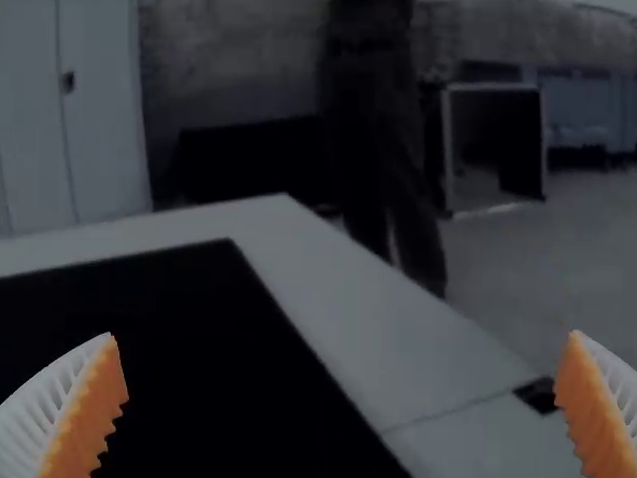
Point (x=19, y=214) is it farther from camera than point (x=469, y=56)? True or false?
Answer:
False.
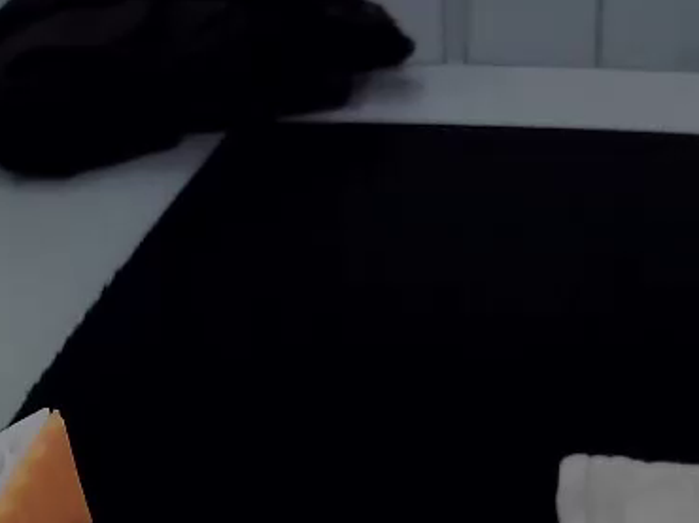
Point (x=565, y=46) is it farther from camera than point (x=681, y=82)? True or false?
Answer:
True.
